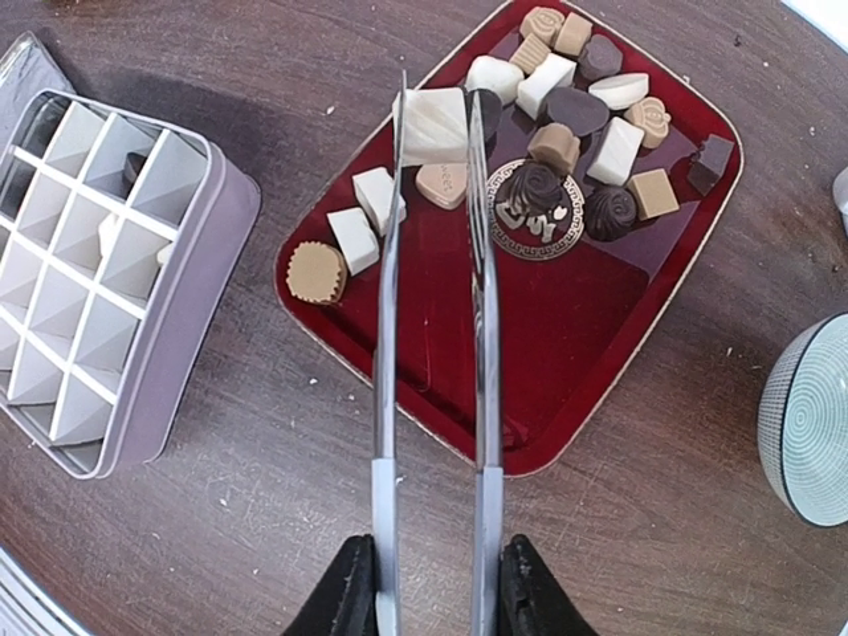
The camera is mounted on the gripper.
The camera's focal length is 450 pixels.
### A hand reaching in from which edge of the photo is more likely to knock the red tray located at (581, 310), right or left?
right

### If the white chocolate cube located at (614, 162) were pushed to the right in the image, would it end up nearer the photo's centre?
no

